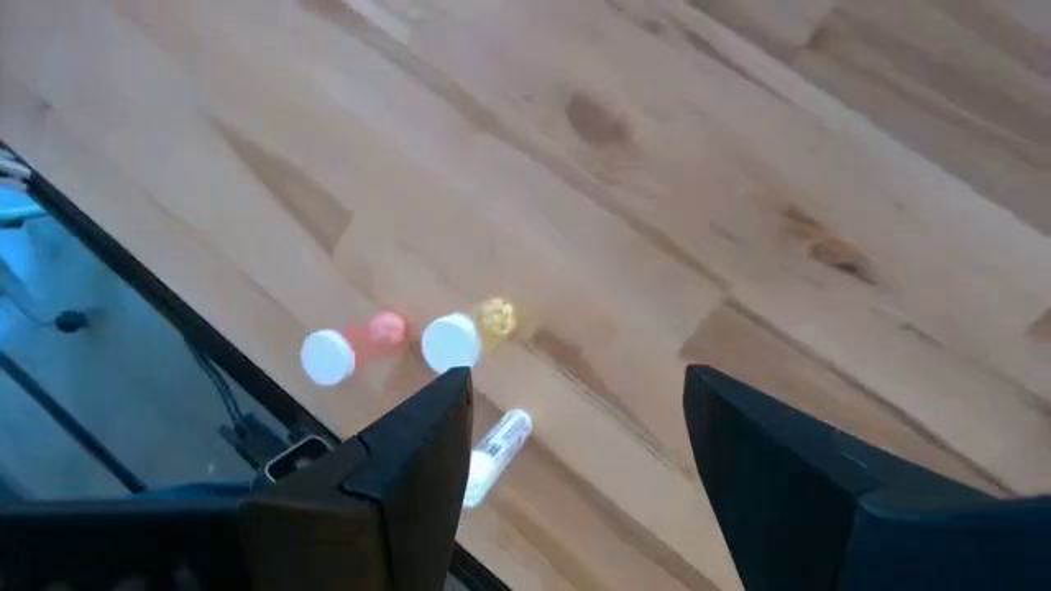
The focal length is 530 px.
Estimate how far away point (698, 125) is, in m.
0.242
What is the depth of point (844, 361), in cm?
24.3
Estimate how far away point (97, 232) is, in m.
0.375
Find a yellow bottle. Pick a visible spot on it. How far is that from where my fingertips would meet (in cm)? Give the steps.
Where the fingertips would meet: pixel (587, 387), depth ≈ 10.9 cm
Yellow bottle: pixel (463, 334), depth ≈ 23.1 cm
Ahead = object depth - fingertip depth = 23.1 - 10.9 = 12.2 cm
Right of the fingertips ≈ -4.2 cm
Down from the fingertips ≈ -0.2 cm
Total distance = sqrt(ahead^2 + right^2 + down^2) = sqrt(12.2^2 + (-4.2)^2 + (-0.2)^2) = 12.9 cm
